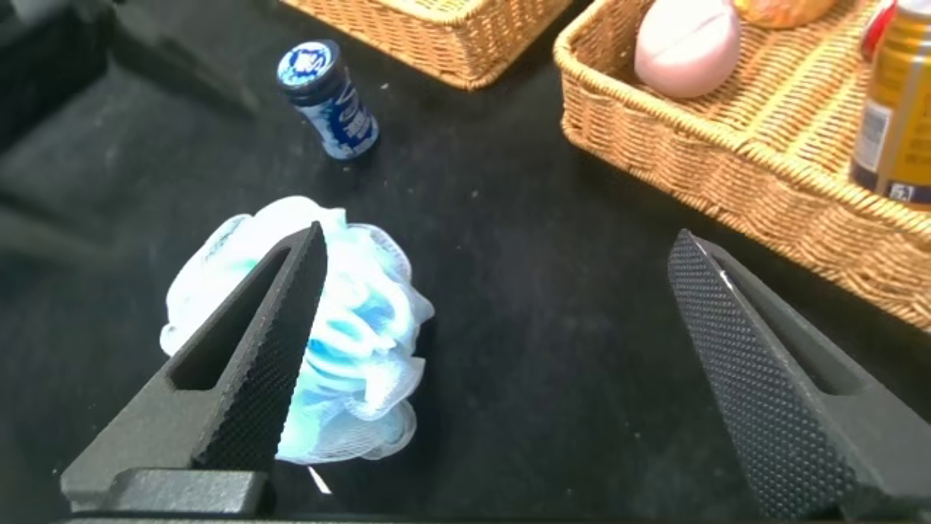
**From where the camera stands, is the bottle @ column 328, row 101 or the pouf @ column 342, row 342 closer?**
pouf

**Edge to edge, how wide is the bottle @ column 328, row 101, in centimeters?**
4.3

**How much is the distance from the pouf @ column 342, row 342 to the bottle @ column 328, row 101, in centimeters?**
20.3

